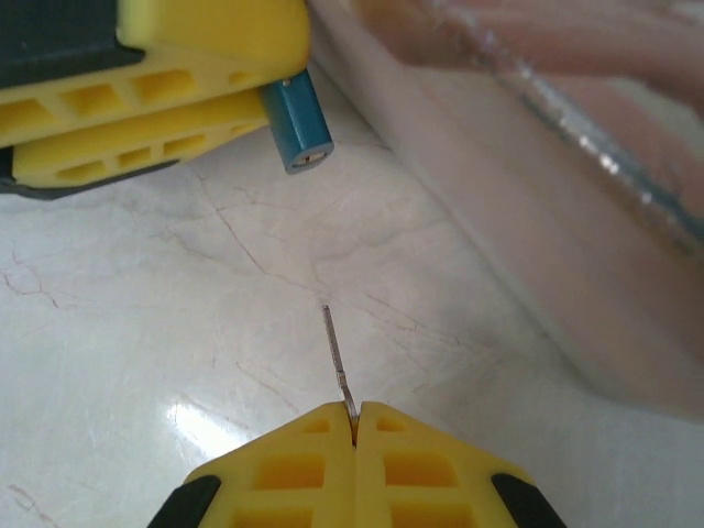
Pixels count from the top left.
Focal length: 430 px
[request] the depth at the padlock seen at (296, 127)? [millimetres] Just the number.
[reply] 89
[request] Depth to the key seen at (334, 350), please. [millimetres] Just the number.
[reply] 134
[request] Point (219, 272) is how far from the camera? [millimetres] Just the number.
[reply] 150
[request] For the log: distance between the key seen at (334, 350) and the padlock seen at (296, 127)? [millimetres] Just the number.
[reply] 71
[request] What's the camera depth reading for point (59, 187)? [millimetres] Just the number.
[reply] 101
[request] Depth to point (285, 174), please. [millimetres] Just the number.
[reply] 151
[request] depth from camera for point (146, 330)
[millimetres] Just the number.
[reply] 154
